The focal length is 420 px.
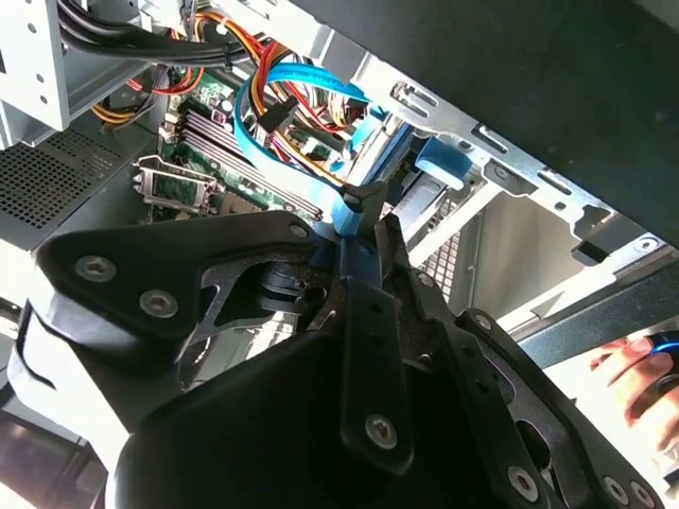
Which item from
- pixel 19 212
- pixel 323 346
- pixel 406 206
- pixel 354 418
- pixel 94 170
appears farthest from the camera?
pixel 94 170

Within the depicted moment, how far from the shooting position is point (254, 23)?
0.355 feet

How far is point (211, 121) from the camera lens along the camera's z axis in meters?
0.323

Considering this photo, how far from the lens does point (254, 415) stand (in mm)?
65

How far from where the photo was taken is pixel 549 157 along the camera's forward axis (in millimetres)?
104

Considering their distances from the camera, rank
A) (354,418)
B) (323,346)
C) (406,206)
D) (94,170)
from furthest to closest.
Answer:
(94,170) → (406,206) → (323,346) → (354,418)

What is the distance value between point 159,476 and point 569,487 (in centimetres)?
7.8

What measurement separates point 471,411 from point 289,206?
1.018 feet

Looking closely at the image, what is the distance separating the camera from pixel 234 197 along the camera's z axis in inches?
15.03

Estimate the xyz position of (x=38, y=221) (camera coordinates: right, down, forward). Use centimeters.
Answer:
(-21.3, -2.2, 29.6)

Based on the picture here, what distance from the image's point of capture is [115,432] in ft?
0.208

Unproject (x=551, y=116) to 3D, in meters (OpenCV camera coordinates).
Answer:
(0.050, -0.032, 0.097)

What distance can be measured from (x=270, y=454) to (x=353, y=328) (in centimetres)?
3.0

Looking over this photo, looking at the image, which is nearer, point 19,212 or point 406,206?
point 406,206

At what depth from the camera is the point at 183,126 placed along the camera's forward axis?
33.1cm

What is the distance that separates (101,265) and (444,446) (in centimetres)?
6.8

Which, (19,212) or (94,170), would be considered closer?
(19,212)

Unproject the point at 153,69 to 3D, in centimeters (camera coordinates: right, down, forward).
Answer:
(-12.5, -12.4, 28.1)

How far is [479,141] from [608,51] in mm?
35

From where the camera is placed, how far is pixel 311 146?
1.045ft

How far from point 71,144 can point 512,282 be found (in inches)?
13.53

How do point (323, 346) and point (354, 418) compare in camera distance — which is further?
point (323, 346)

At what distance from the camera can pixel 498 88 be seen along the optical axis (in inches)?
3.78
